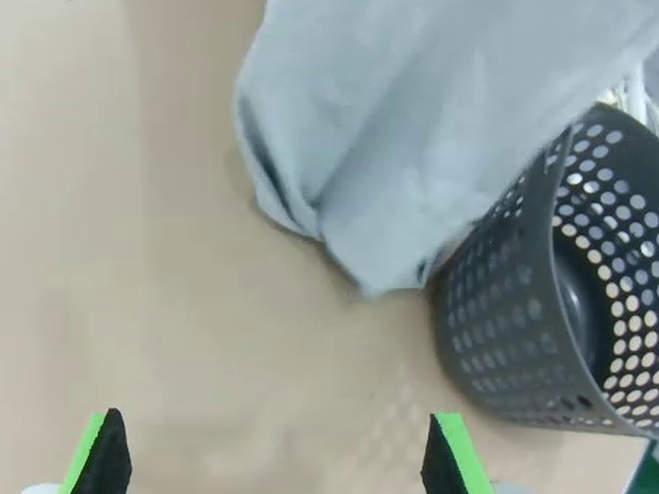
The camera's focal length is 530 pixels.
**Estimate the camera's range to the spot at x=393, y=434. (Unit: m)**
That's 0.420 m.

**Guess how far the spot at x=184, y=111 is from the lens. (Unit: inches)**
It's about 18.9 in away.

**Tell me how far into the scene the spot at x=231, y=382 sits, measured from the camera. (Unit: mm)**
About 402 mm from the camera.

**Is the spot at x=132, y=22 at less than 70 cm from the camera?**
Yes.

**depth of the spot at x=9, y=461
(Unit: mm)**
About 332 mm from the camera.

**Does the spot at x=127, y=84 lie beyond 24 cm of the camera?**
Yes.

